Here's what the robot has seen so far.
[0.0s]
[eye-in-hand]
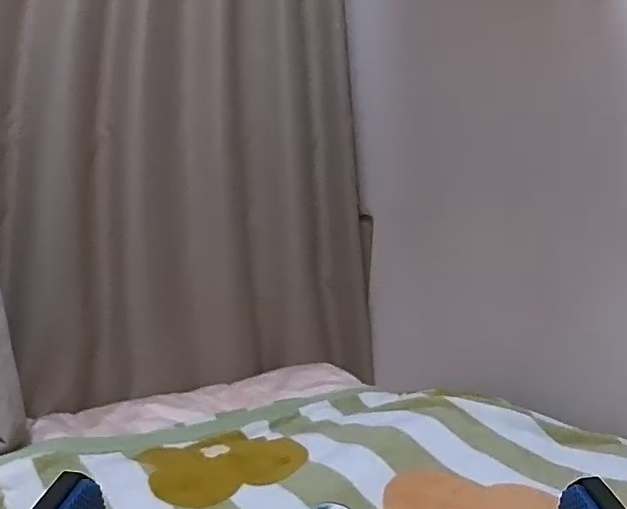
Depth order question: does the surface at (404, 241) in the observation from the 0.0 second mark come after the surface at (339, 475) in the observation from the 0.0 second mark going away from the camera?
Yes.
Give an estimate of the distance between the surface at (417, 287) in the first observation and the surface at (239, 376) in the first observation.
Around 47 centimeters, point to point.
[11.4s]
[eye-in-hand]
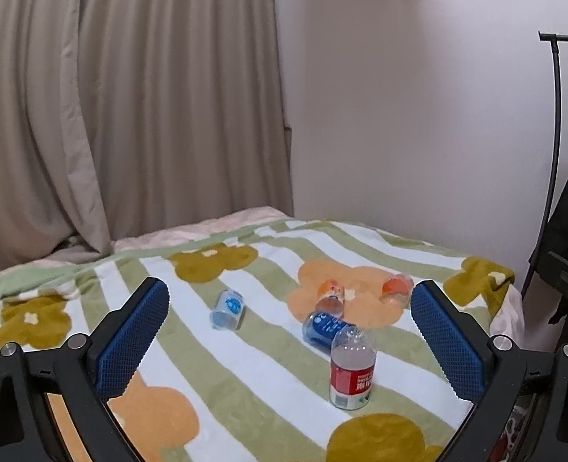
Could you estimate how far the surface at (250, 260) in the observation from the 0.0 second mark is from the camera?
It's roughly 129 centimeters from the lens.
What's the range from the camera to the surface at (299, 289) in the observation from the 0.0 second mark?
132 centimeters, roughly.
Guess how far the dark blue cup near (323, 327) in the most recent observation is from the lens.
Depth: 48 centimeters.
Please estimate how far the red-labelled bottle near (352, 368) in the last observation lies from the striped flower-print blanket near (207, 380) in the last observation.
It comes to 24 centimeters.
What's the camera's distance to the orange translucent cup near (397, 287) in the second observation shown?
58 centimeters from the camera.
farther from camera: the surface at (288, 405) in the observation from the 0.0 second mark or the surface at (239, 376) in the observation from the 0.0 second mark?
I think the surface at (239, 376) in the observation from the 0.0 second mark.
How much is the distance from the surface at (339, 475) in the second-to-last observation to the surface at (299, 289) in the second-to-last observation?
I get 67 centimeters.
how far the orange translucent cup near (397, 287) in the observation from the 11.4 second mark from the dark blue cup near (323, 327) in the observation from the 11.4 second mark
Around 20 centimeters.
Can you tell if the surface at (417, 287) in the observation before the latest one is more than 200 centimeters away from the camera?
No.
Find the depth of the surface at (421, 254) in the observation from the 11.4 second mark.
Maybe 75 centimeters.
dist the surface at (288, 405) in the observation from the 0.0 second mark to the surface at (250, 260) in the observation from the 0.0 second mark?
It's about 40 centimeters.
